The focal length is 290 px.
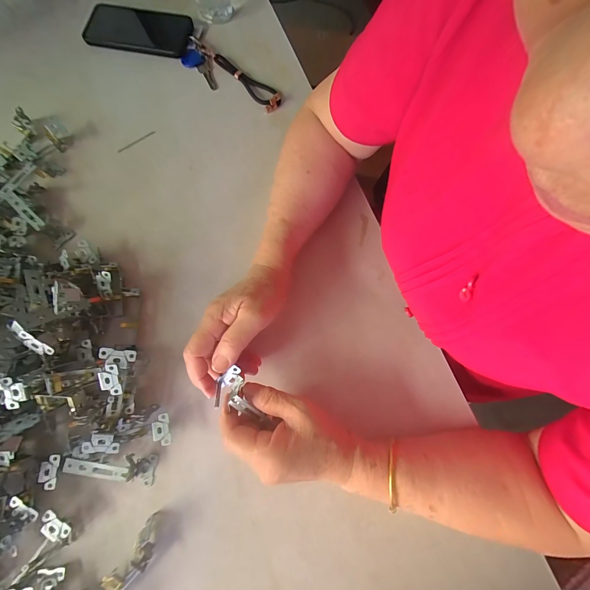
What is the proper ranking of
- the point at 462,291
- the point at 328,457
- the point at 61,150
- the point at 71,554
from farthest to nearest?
the point at 61,150
the point at 71,554
the point at 328,457
the point at 462,291

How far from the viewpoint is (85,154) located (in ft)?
1.355

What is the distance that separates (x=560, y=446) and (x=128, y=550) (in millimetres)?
437

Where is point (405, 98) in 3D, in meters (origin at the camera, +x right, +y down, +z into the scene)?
(0.095, -0.170, 0.247)

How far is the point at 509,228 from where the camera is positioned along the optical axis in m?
0.196

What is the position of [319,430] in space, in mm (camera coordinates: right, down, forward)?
(23, 126, 265)

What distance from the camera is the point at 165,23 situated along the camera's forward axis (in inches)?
18.97

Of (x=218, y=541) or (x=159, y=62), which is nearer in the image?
(x=218, y=541)

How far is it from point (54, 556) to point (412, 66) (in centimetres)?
57.7

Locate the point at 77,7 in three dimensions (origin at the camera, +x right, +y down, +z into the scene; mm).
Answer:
(-388, -514, 512)

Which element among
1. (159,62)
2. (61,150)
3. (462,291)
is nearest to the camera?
(462,291)

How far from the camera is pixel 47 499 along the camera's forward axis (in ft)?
1.025

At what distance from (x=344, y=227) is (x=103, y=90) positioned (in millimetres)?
504

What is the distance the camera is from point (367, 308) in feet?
1.226

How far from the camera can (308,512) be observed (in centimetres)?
31.2

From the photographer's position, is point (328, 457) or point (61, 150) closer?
point (328, 457)

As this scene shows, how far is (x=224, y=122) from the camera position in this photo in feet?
1.436

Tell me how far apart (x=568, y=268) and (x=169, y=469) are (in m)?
0.406

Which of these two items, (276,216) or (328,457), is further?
(276,216)

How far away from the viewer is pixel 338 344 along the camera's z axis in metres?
0.362

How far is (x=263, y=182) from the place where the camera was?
406 mm

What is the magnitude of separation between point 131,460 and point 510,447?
40.2 cm

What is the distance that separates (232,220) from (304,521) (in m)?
0.374
